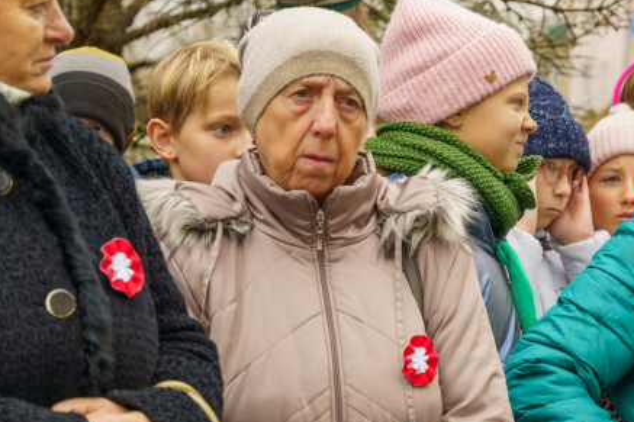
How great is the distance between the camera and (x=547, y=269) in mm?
3872

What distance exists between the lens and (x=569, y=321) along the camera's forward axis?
9.43 ft

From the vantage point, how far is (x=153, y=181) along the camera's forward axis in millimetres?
2908

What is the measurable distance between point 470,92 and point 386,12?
3.41m

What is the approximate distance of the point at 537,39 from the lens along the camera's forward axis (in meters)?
6.93

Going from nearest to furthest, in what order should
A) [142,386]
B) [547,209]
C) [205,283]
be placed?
[142,386] < [205,283] < [547,209]

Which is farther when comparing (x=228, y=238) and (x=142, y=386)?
(x=228, y=238)

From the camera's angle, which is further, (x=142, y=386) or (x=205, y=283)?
(x=205, y=283)

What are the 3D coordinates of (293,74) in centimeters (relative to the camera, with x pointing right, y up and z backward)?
(-5, 28, -289)

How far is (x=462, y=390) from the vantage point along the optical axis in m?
2.78

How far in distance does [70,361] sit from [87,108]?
2095 millimetres

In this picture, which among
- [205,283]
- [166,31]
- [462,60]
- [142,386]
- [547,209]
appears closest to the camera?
[142,386]

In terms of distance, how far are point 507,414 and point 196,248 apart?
72 centimetres

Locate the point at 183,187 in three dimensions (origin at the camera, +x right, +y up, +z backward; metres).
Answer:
(-0.28, 0.05, -2.92)

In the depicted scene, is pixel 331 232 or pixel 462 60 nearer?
pixel 331 232

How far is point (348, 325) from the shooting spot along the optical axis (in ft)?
8.91

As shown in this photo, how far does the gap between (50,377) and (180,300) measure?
1.33 ft

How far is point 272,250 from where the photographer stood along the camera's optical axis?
281 centimetres

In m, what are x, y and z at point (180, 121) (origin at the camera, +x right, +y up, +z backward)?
(-0.40, 0.26, -4.15)

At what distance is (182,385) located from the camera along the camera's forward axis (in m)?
2.30

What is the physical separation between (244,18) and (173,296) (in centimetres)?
484

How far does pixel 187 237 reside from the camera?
9.16 ft

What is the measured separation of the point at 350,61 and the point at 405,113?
2.20 ft
